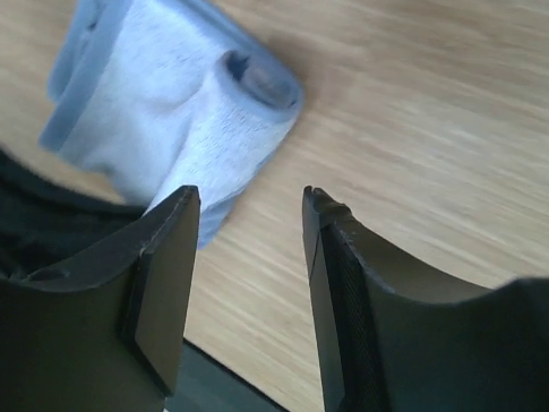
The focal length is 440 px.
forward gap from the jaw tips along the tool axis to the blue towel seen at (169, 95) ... 115 mm.
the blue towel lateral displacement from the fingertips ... 52 mm left.
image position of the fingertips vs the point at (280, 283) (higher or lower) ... Higher.
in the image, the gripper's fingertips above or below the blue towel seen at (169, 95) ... Below.
